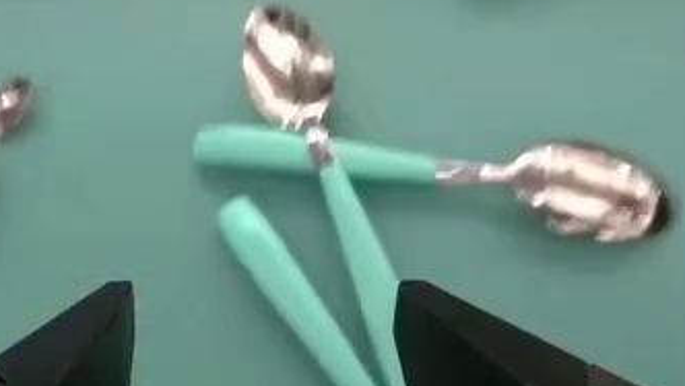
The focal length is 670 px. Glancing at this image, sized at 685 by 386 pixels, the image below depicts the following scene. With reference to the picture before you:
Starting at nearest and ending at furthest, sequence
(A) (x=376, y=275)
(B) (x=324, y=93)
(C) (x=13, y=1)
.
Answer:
(A) (x=376, y=275), (B) (x=324, y=93), (C) (x=13, y=1)

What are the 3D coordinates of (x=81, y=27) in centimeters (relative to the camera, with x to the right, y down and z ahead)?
(-11.9, -7.6, 29.4)

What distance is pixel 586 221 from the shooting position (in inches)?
9.69

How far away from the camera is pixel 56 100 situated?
0.280 metres

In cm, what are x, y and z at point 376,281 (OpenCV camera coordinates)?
(1.1, 3.1, 24.0)

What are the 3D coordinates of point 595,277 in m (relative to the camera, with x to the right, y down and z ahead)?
(0.081, 0.028, 0.240)

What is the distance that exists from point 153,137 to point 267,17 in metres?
0.069

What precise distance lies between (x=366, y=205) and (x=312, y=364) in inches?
2.41

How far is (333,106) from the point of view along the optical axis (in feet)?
0.881

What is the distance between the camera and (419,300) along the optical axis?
4.05 inches

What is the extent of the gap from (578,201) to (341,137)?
85mm

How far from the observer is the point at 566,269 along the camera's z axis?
24.1cm

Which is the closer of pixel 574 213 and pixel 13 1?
pixel 574 213

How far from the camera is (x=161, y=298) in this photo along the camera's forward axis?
9.56 inches

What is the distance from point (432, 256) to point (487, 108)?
6.2 centimetres

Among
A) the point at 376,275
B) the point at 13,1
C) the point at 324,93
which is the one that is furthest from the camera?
the point at 13,1

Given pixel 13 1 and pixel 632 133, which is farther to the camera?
pixel 13 1

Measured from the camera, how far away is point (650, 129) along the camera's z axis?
0.259 m

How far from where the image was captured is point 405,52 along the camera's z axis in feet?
0.914

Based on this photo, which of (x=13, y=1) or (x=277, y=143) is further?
(x=13, y=1)

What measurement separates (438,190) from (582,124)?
56 millimetres

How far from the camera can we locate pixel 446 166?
0.831ft

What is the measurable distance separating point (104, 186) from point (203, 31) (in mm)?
81
